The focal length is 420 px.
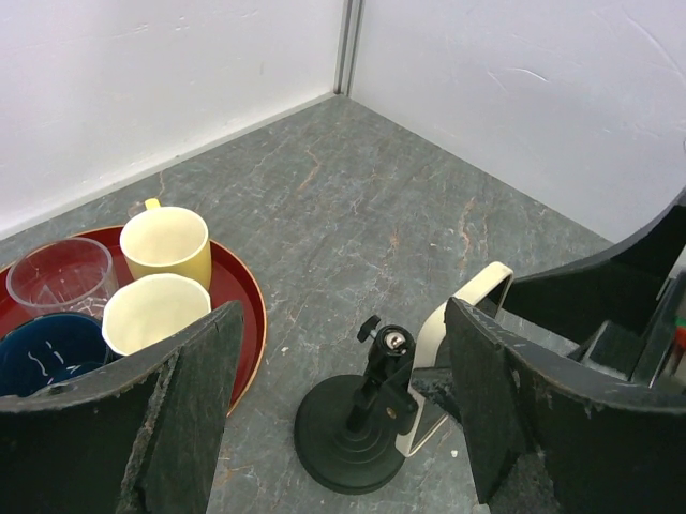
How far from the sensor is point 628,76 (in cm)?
58.0

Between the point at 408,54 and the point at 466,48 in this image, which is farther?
the point at 408,54

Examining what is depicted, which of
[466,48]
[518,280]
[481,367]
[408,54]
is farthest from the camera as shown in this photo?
[408,54]

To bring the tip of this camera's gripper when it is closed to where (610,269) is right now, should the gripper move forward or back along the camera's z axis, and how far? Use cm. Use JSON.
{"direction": "forward", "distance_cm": 5.0}

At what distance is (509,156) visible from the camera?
0.745 m

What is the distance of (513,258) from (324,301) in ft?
0.953

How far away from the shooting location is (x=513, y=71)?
0.673 meters

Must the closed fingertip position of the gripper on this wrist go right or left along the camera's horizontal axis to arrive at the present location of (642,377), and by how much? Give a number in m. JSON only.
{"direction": "right", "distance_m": 0.082}

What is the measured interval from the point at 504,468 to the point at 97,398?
8.4 cm

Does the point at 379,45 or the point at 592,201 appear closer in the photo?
the point at 592,201

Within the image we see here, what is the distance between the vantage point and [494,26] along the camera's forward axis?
0.658 m

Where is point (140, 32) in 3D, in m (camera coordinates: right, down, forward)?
(-0.267, -0.290, 0.534)

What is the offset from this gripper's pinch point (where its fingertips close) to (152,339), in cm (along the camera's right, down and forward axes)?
(-15.2, 4.5, 17.8)

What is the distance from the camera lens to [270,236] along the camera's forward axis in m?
0.570

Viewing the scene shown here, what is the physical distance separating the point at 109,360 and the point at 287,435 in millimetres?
172

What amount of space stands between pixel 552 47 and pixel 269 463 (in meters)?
0.672

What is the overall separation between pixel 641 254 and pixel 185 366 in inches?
7.62

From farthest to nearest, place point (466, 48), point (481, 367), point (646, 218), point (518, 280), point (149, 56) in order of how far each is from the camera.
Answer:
1. point (466, 48)
2. point (646, 218)
3. point (149, 56)
4. point (518, 280)
5. point (481, 367)

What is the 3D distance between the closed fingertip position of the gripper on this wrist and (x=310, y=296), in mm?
368

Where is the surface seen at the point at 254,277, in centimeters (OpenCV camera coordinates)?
(-10.9, 2.2, 48.5)

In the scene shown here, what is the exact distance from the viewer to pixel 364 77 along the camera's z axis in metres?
0.859

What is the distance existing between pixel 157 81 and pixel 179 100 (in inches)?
1.82

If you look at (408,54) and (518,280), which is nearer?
(518,280)

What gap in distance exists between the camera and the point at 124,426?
7.1cm

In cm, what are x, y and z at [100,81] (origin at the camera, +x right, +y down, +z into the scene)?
(-31.7, -22.5, 52.9)

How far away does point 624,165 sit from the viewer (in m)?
0.636

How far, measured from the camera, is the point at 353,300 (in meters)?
0.517
